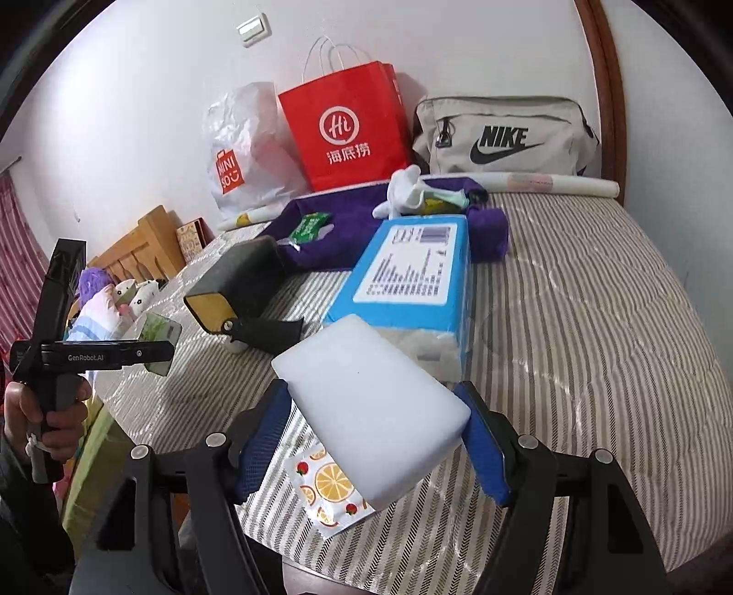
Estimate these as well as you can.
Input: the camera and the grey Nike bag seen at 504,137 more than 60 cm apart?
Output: no
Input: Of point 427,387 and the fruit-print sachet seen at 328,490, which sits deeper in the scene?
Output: I'd go with the fruit-print sachet seen at 328,490.
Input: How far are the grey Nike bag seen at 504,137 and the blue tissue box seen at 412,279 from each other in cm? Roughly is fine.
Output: About 39 cm apart.
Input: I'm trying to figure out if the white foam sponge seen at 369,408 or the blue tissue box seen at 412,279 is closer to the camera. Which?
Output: Looks like the white foam sponge.
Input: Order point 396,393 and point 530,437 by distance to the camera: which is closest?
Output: That's point 530,437.
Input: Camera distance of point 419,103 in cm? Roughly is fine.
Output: Around 44 cm.
